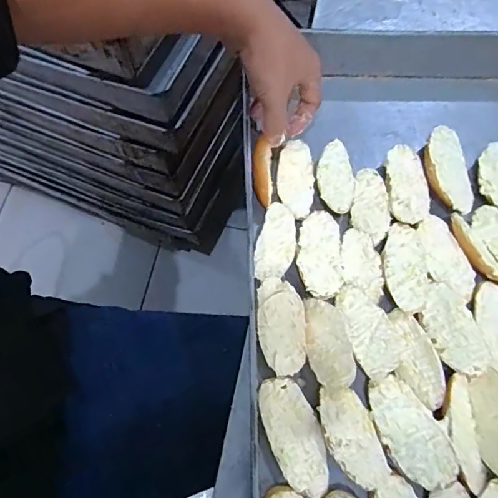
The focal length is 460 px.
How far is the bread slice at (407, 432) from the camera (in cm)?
36.1
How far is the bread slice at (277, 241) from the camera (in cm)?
42.6
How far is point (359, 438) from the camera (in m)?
0.36
